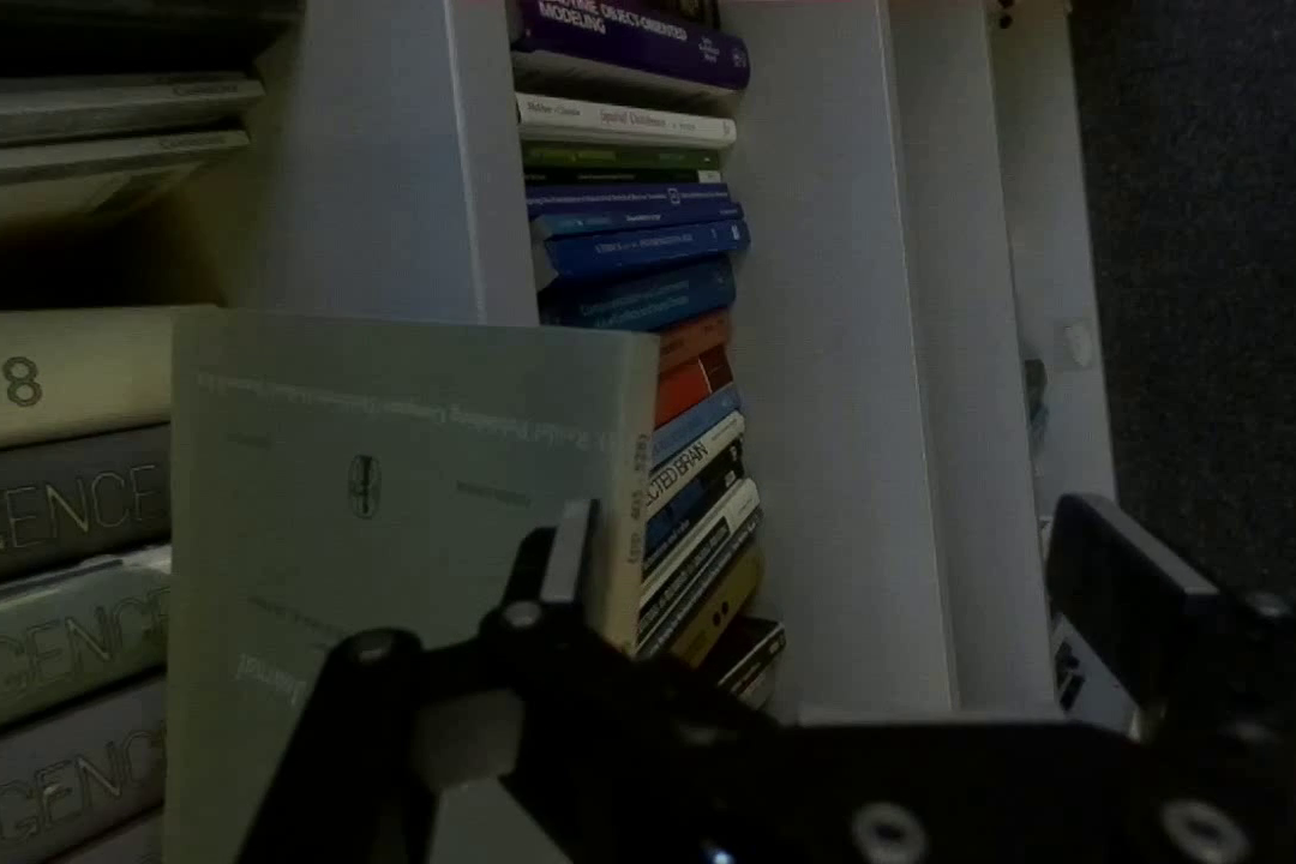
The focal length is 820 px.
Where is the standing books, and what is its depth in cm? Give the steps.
Position in the image: (43, 515)
Edges: (28, 447), (49, 566)
Span in pixels = sqrt((49 - 28)^2 + (566 - 447)^2) = 121 px
Real span: about 3.7 cm
Depth = focal length * real span / span in pixels = 820 * 3.7 / 121 = 25.1 cm
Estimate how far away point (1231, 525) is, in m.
1.150
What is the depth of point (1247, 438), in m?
1.135
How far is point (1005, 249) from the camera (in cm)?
84.0
